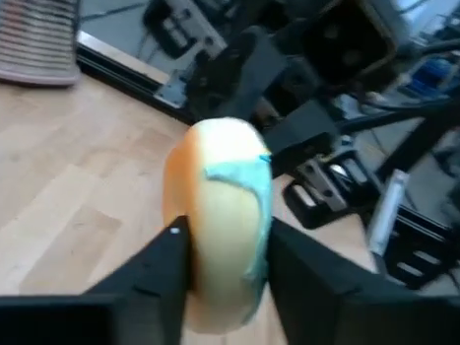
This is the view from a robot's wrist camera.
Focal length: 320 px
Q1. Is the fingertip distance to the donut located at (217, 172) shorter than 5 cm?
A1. Yes.

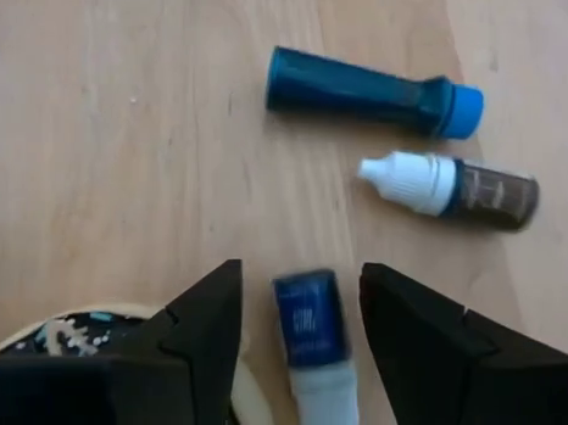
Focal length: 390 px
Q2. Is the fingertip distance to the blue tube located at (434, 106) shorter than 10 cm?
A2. Yes.

